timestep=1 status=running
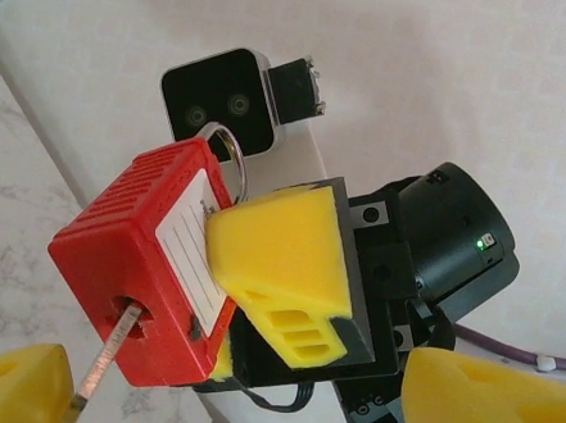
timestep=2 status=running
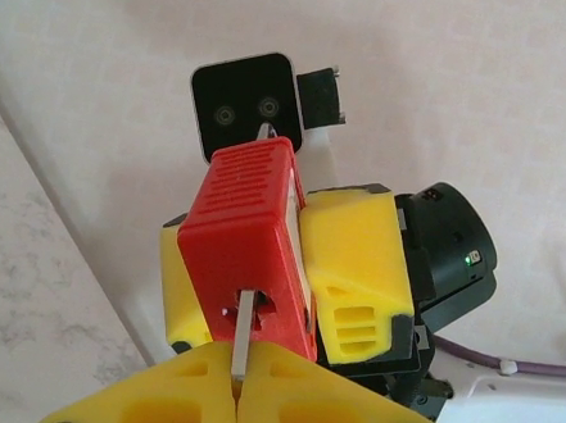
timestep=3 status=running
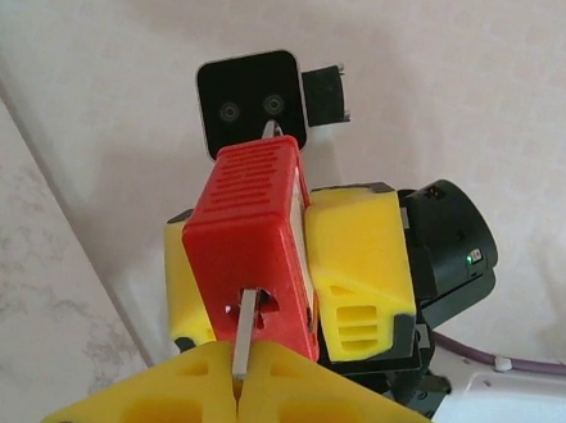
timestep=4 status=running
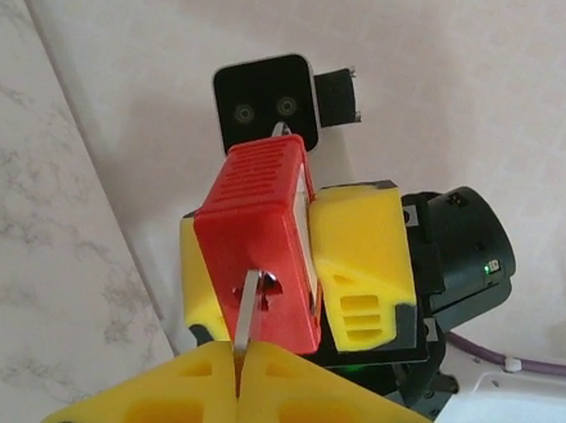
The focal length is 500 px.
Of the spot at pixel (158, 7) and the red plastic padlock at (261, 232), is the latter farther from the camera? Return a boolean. False
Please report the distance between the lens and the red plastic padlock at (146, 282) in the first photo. 8.9 cm.
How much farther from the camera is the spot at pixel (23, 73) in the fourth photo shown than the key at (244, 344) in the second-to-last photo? 43.9 cm.
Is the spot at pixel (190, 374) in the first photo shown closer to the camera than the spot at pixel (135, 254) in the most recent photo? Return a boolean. True
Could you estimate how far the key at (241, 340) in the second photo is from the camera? 8.5 cm.
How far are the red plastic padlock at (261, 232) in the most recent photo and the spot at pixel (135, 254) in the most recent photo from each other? 63.0 cm.
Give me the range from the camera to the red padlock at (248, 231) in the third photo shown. 9.1 cm.
